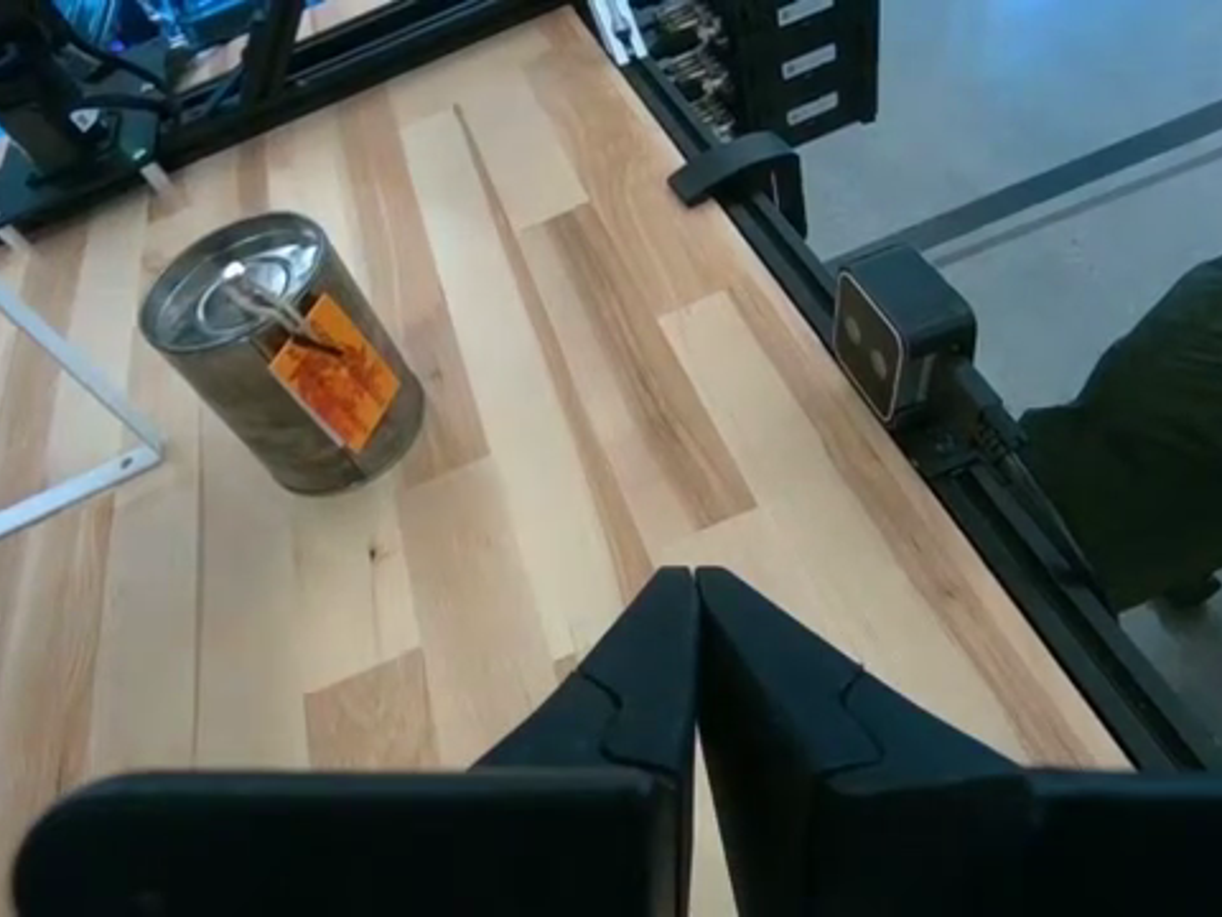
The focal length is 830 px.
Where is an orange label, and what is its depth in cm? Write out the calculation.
Location: (342, 383)
Endpoints: (307, 406), (370, 343)
Size in pixels = sqrt((370 - 307)**2 + (406 - 343)**2) = 89 px
Actual size ~ 3.5 cm
Distance = focal length * actual size / size in pixels = 830 * 3.5 / 89 = 32.6 cm
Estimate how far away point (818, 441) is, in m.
0.32
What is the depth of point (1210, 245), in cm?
137.3
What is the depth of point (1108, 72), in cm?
173.0
